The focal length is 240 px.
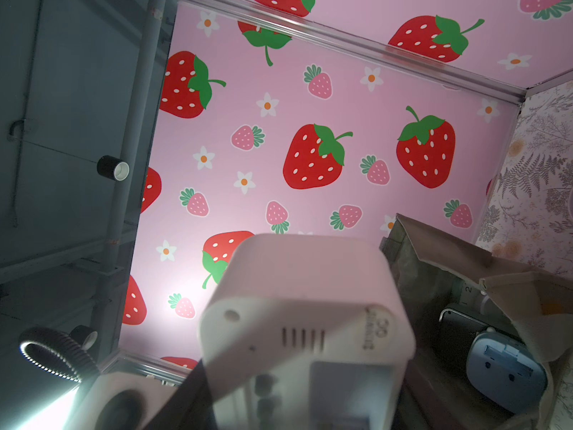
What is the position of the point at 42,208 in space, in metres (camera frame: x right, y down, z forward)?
(-2.061, -0.056, 2.214)

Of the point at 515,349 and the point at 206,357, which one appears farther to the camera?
the point at 515,349

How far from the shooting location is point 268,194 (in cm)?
71.5

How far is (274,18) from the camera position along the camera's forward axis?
25.05 inches

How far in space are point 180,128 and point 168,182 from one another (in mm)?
150

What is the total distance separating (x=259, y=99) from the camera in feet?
2.243

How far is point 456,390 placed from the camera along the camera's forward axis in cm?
6.4

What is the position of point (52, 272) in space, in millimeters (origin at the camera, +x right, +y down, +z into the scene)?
(-2121, 488, 2373)

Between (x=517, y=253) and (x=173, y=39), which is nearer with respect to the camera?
(x=517, y=253)

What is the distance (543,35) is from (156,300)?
1134mm

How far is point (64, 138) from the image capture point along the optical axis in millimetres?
2262

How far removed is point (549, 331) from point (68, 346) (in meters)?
0.414

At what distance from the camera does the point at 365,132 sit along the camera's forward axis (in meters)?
0.668

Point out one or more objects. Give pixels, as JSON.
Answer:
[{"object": "bag", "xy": [448, 257]}, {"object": "blue clock", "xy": [504, 368]}]

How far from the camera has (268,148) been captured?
0.698m

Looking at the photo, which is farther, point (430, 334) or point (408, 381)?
point (430, 334)

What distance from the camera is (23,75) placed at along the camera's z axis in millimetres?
2003

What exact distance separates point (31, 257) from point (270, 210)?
2561 mm
